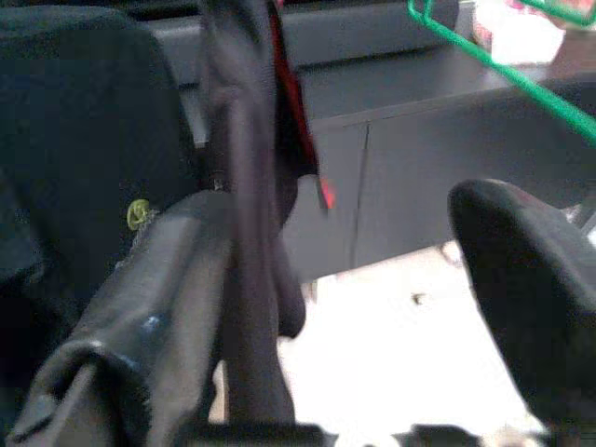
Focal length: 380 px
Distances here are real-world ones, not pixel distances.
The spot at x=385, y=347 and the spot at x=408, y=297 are 17.4 cm apart.
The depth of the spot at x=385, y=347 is 90.0 cm.
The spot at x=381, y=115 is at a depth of 54.1 cm.
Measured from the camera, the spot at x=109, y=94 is 24.5 cm away.
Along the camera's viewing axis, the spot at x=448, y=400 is 80.9 cm out.
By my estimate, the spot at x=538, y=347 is 6.7 cm from the camera.
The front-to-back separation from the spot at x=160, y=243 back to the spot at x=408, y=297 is 94.7 cm.
